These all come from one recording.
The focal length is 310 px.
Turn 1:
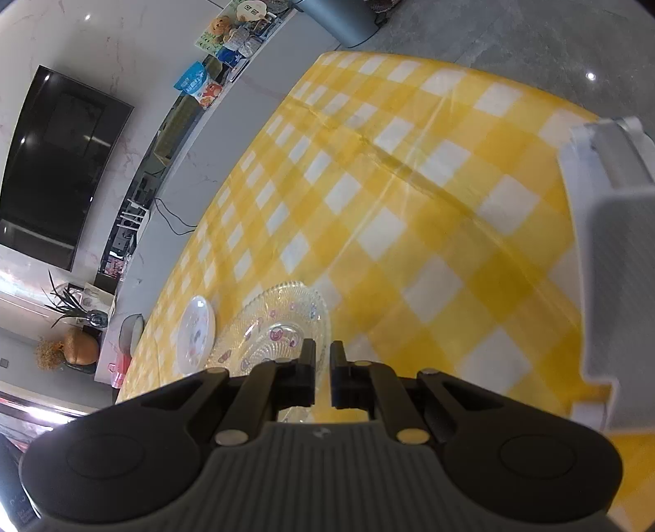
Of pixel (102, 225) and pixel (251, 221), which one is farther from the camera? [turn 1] Pixel (102, 225)
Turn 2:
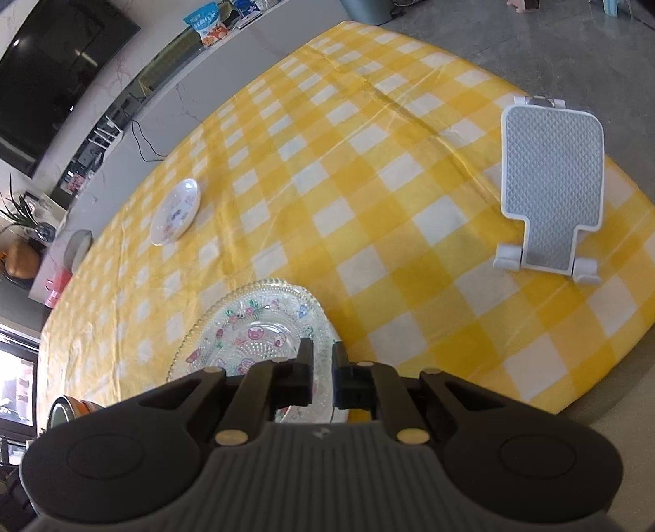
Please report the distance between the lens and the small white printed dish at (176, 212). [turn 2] Approximately 370 mm
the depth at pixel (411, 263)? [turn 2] Approximately 195 mm
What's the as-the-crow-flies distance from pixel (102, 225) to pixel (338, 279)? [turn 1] Approximately 2032 mm
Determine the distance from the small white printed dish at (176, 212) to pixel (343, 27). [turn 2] Approximately 401 mm
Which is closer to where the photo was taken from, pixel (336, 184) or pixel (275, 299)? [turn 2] Pixel (275, 299)
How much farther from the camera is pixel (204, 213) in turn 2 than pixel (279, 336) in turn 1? 160 mm
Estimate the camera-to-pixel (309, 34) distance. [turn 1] Approximately 1212 mm
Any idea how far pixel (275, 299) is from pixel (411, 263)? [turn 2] Approximately 89 mm
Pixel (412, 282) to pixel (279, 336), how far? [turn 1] Approximately 83 mm
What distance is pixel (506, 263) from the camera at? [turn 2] Approximately 157 mm
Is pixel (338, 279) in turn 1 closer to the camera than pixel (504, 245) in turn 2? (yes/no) No
